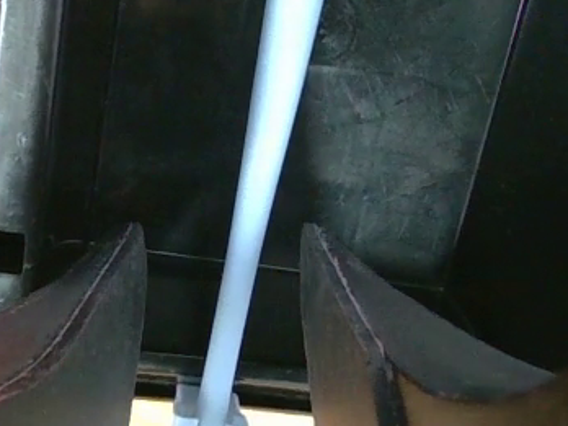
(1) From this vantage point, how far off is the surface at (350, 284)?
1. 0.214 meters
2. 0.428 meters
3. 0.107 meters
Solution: 3.
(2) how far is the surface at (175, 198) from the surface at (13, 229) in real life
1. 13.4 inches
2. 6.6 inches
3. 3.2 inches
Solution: 3.
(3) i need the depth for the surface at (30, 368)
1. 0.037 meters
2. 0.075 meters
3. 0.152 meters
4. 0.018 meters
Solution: 2.
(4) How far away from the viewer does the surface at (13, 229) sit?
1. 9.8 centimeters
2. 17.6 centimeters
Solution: 1.
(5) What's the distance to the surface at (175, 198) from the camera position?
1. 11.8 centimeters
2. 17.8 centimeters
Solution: 2.
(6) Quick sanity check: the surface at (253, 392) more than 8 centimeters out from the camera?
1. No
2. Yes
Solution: 2.
